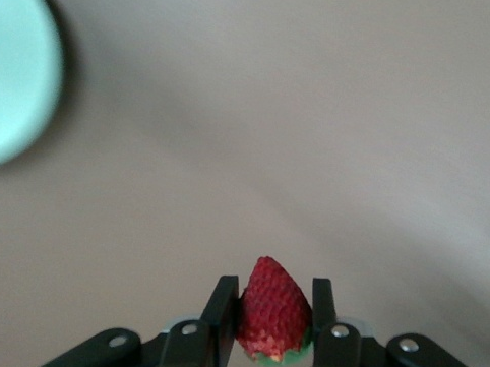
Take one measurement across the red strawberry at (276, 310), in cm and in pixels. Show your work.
Real size ≈ 3.5 cm
Endpoints: (270, 363), (282, 267)
Apparent size = √((282 - 270)² + (363 - 267)²) = 97 px
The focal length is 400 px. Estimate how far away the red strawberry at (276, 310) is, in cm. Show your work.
Distance = focal length · real size / apparent size = 400 · 3.5 / 97 = 14.4 cm
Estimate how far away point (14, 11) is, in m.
0.339
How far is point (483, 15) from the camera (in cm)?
35.1
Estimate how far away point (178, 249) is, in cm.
37.4
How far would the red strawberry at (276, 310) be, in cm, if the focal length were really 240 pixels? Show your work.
Distance = focal length · real size / apparent size = 240 · 3.5 / 97 = 8.7 cm
